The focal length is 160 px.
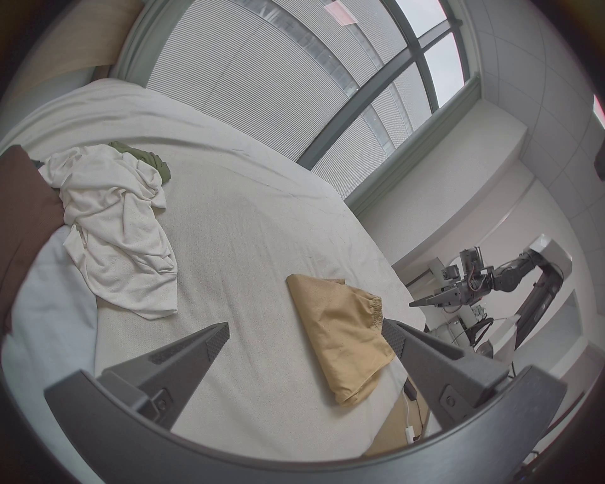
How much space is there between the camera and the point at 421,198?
1613 millimetres

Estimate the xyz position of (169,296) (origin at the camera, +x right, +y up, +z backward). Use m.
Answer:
(-0.166, -0.069, -0.165)

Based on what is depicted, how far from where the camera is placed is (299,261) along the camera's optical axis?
0.407m

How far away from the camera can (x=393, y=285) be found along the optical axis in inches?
31.52

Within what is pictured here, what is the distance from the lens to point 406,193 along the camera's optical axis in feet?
5.669

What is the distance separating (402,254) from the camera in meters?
1.742

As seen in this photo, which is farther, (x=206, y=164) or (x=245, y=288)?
(x=206, y=164)

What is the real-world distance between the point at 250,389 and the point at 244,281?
16.5 cm

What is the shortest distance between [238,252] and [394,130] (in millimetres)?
1906

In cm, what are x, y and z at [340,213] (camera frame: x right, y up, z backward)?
(25.2, 18.4, -102.8)

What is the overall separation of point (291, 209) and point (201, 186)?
308 mm

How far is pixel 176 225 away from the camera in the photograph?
23.6 cm

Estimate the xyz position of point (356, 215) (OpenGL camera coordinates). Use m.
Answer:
(0.707, 0.346, -2.014)

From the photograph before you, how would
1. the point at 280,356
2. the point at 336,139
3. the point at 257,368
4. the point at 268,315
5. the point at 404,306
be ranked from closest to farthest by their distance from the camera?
the point at 257,368
the point at 280,356
the point at 268,315
the point at 404,306
the point at 336,139

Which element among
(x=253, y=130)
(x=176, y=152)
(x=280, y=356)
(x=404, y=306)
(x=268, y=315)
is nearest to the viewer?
(x=280, y=356)

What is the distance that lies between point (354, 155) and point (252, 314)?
167.5 centimetres

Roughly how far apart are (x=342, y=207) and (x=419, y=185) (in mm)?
1227

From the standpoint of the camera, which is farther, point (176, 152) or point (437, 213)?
point (437, 213)

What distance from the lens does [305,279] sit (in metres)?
0.337

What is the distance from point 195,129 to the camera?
484 millimetres

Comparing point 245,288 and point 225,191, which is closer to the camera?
point 245,288

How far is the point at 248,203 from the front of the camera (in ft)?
1.377

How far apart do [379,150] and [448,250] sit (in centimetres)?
168.0
